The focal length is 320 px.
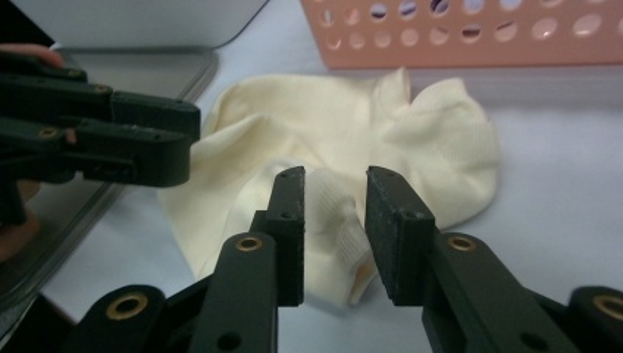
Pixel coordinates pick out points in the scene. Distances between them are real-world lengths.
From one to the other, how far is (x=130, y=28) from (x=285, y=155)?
24.5 cm

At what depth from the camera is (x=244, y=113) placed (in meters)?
0.178

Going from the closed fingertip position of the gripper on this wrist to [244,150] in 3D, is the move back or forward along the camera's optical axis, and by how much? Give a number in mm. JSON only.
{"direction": "forward", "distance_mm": 54}

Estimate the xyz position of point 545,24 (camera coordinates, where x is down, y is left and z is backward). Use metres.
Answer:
(-0.068, -0.106, -0.142)

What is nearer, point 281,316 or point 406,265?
point 406,265

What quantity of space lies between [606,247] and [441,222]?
54 mm

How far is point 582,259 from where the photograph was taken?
0.107 metres

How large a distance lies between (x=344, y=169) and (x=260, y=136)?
0.167 ft

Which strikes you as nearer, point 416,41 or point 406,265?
point 406,265

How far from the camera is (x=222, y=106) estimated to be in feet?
0.572

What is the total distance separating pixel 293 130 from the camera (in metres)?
0.175

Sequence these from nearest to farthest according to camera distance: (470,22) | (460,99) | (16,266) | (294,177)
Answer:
1. (294,177)
2. (460,99)
3. (470,22)
4. (16,266)

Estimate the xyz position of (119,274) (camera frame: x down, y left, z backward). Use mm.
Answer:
(52, 101, -167)

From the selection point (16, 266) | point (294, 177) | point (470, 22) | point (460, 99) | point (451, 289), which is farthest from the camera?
point (16, 266)

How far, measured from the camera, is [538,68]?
16.1cm

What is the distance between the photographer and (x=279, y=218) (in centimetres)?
7.1

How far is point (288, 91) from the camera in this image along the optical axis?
0.182 metres

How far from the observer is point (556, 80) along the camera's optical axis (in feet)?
0.503

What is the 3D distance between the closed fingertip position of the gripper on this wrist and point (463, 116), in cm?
5.7

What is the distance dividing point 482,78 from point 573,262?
101 millimetres

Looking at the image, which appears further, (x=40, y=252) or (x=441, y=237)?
(x=40, y=252)

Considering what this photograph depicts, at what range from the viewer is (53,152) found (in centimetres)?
11.3

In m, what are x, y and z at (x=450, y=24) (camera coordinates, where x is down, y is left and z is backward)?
(-0.076, -0.069, -0.158)

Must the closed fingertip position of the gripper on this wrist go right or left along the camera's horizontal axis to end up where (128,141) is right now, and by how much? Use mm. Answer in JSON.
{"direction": "left", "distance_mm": 67}

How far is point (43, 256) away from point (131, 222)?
0.054 meters

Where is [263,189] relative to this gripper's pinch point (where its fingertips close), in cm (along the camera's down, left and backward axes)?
(-0.1, 2.8, -1.9)

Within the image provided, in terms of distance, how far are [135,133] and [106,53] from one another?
32.5cm
